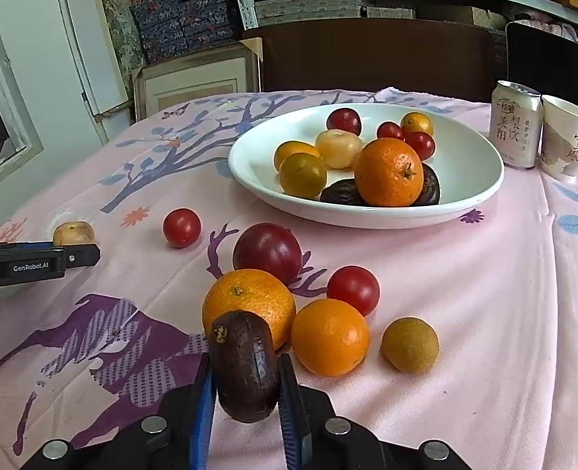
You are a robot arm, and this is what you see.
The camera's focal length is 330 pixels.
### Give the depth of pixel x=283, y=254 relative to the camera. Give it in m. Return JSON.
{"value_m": 0.18}

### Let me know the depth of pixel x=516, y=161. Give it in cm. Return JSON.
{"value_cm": 30}

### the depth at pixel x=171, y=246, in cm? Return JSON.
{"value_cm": 25}

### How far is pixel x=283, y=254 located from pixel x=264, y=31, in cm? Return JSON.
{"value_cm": 118}

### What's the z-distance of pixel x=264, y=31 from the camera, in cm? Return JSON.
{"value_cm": 106}

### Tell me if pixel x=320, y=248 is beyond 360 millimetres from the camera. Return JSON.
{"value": false}

